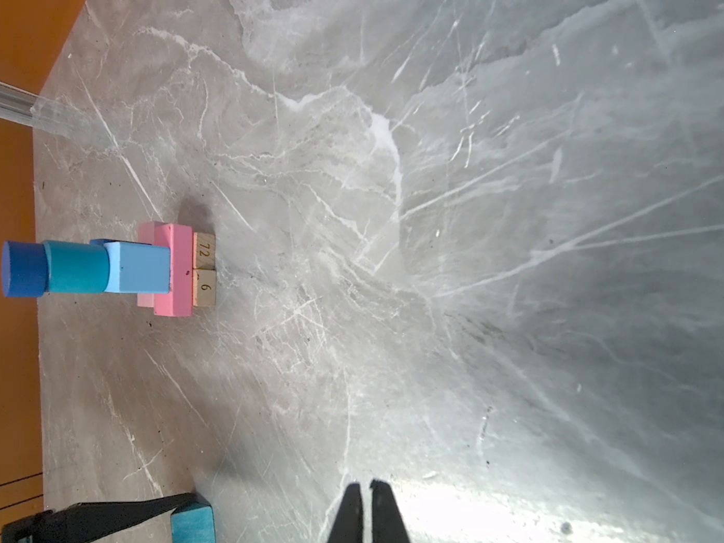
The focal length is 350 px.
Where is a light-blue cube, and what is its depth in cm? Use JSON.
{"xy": [137, 262], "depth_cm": 22.4}
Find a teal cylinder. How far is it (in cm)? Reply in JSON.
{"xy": [79, 262], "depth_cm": 21.3}
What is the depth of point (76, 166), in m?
0.468
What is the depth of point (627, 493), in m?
0.113
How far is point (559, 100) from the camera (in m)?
0.124
